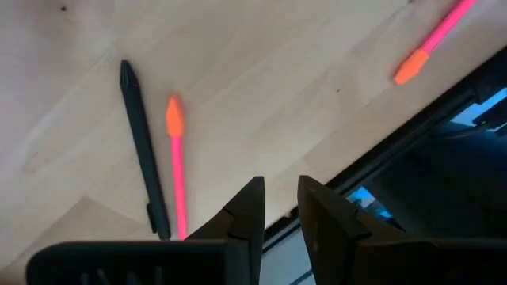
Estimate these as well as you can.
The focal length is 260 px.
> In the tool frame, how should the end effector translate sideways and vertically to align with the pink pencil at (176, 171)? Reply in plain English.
Move the gripper 2.6 inches to the left and 1.0 inches down.
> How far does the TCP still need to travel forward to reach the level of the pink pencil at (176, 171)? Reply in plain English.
Roughly 2.7 inches.
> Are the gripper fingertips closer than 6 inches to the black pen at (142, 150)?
Yes.
